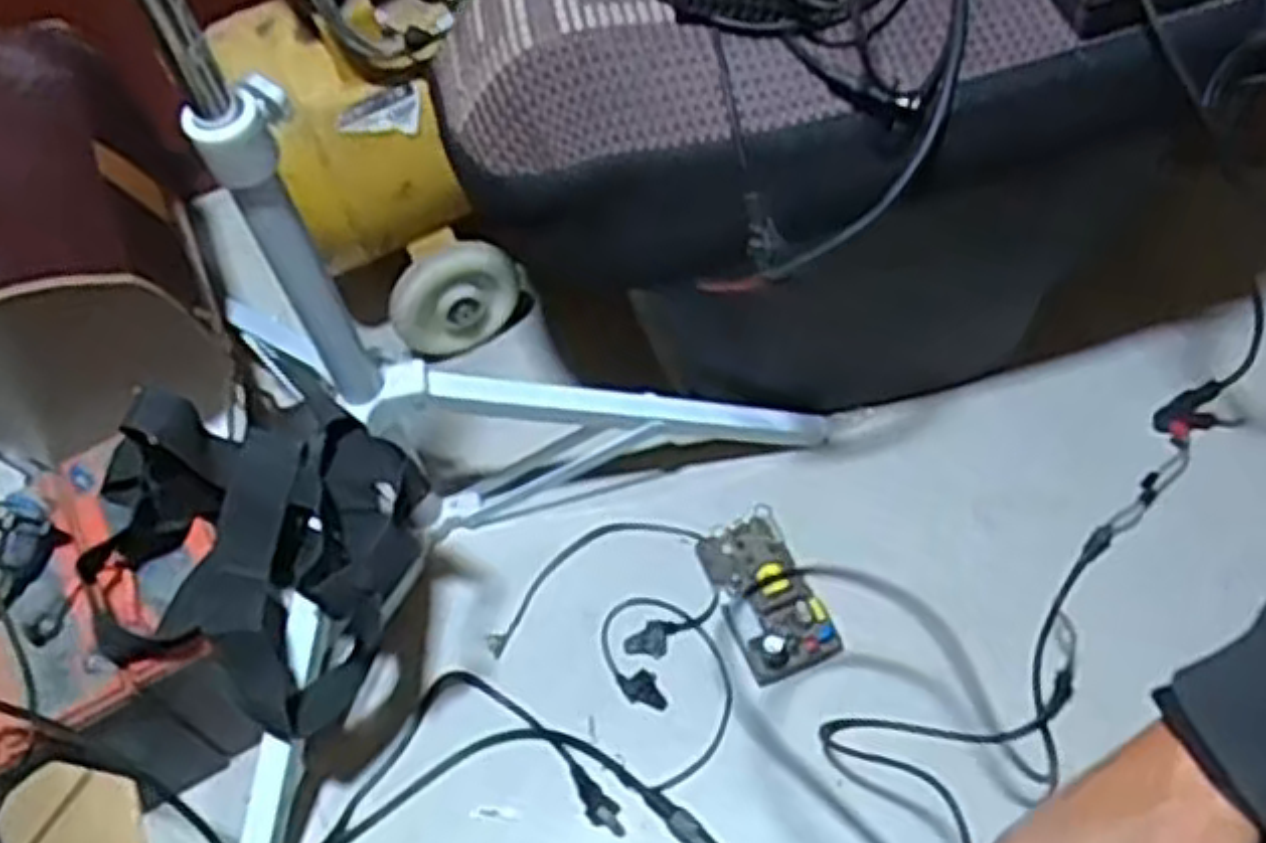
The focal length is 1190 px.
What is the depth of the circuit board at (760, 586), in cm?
90.4
